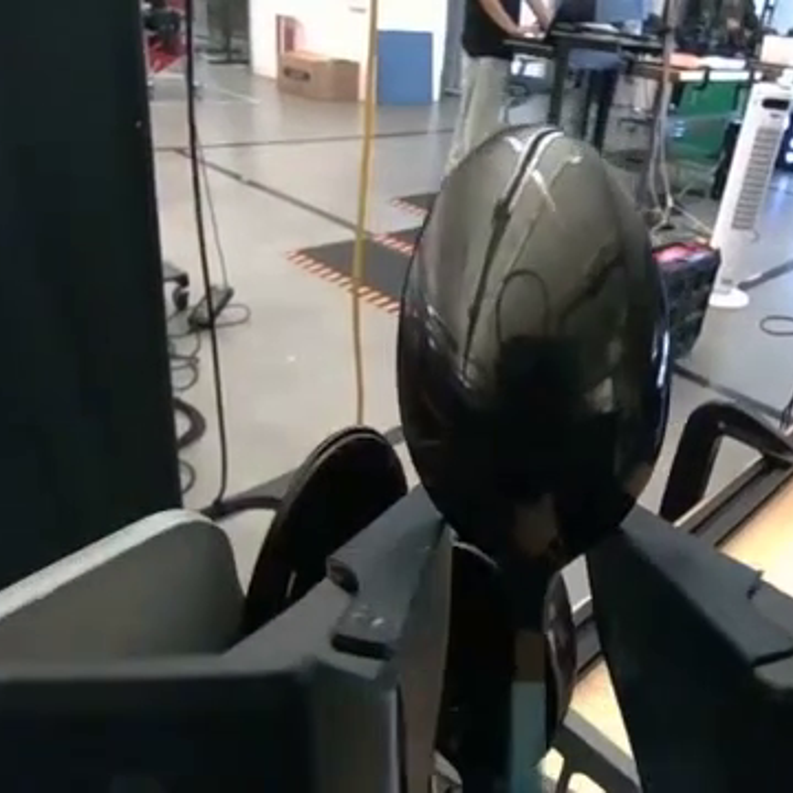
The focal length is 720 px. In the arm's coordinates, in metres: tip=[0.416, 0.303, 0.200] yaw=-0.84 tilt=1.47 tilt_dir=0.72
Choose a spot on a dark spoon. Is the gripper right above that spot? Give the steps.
Dark spoon: pixel (529, 364)
Where the gripper would land: (530, 527)
Error right in the image ≈ -0.005 m
Error up in the image ≈ -0.017 m (measured parallel to the ground, though from here the point appears above the landing spot)
Image right, in the arm's axes = (cos(yaw), sin(yaw)) = (cos(-0.84), sin(-0.84)) = (0.667, -0.745)
Image up, in the arm's axes = (-sin(yaw), cos(yaw)) = (0.745, 0.667)
Move = error right · image right + error up · image up = -0.005 · (0.667, -0.745) + (-0.017) · (0.745, 0.667) = (-0.016, -0.008) m
Goal = tip + move = (0.416, 0.303) + (-0.016, -0.008) = (0.400, 0.295) m
Distance to move = √((-0.016)² + (-0.008)²) = 0.018 m
Lined up (within 0.02 m)? 0.018 < 0.02, so yes
